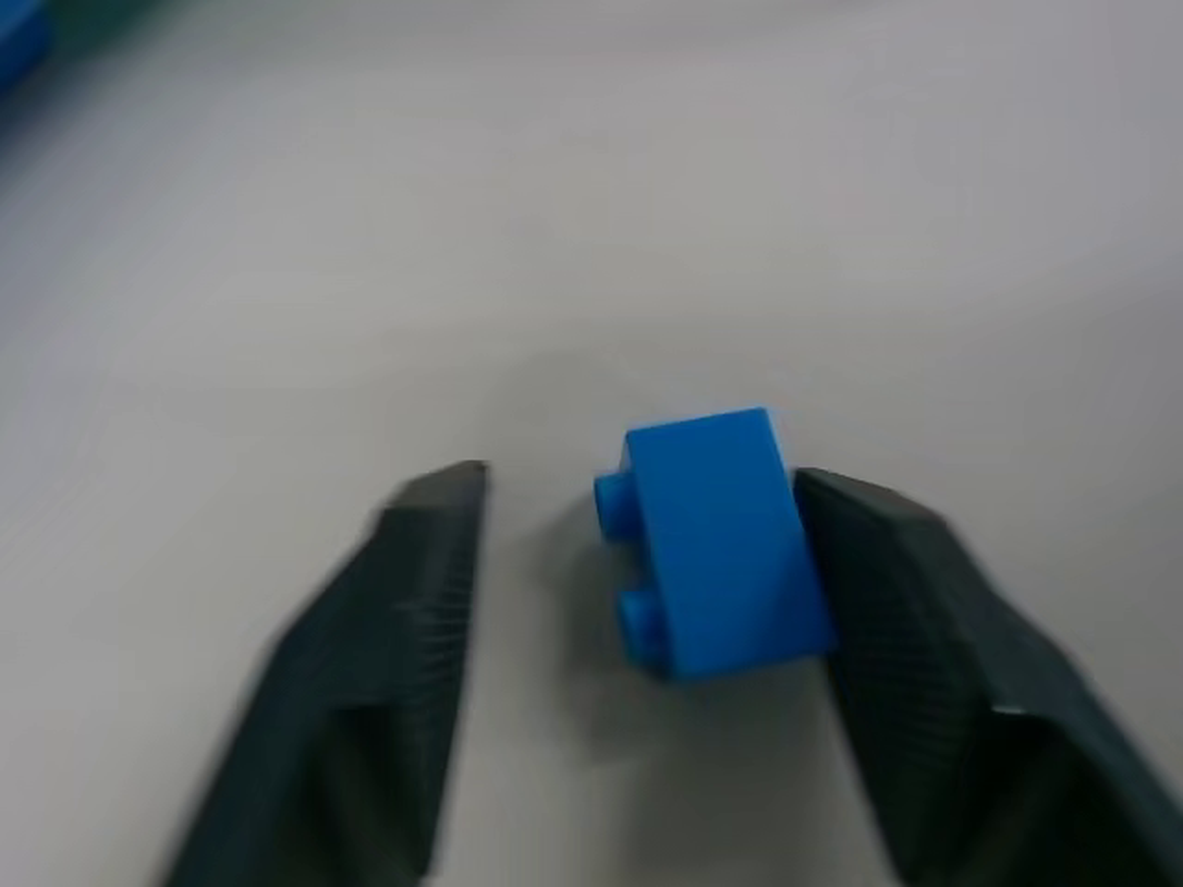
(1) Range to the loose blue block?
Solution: Roughly 8.8 cm.
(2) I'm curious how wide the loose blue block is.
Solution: Roughly 2.0 cm.
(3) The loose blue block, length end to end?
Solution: Roughly 3.1 cm.
